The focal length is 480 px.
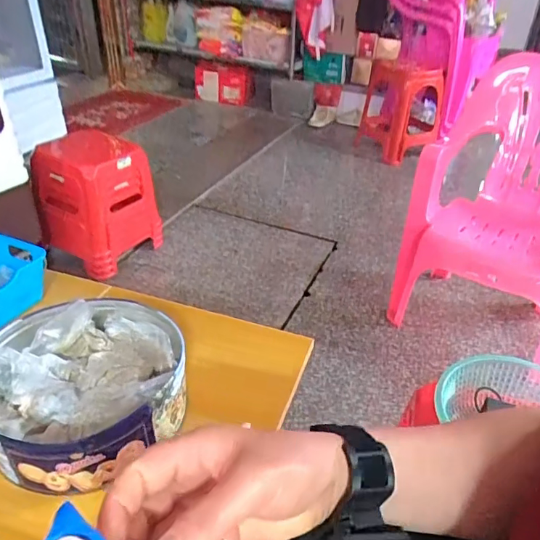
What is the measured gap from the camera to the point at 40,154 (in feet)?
4.37

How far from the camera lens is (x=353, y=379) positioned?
1.16m

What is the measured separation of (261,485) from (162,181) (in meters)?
1.61

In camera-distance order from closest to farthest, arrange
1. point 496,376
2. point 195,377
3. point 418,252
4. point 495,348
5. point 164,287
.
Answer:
point 195,377 < point 496,376 < point 418,252 < point 495,348 < point 164,287

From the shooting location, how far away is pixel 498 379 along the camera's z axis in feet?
2.52

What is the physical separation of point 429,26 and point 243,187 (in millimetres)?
1043

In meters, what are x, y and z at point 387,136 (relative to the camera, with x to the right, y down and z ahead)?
(0.575, -0.654, 2.368)

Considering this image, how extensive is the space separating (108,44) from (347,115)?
131.0cm

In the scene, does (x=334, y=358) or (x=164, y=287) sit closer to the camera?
(x=334, y=358)

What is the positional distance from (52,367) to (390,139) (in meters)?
2.19

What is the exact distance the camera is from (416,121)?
2.18 metres

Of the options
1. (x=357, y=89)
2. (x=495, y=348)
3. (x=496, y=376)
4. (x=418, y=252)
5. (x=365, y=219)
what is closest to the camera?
(x=496, y=376)

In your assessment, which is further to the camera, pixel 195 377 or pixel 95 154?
pixel 95 154

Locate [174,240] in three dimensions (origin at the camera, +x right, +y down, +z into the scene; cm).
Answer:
(-31.1, -9.5, 159.2)

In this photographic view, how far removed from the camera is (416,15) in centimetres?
227.2

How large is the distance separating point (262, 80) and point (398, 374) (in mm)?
2022

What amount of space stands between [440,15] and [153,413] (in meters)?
2.10

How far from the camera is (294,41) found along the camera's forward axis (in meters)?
2.38

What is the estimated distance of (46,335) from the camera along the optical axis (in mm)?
504

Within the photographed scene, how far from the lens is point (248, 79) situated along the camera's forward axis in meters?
2.58

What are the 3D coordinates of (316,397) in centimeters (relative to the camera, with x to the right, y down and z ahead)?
(10.8, 29.7, 111.0)

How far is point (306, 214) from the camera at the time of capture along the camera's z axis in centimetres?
183.5

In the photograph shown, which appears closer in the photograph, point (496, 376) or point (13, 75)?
point (496, 376)
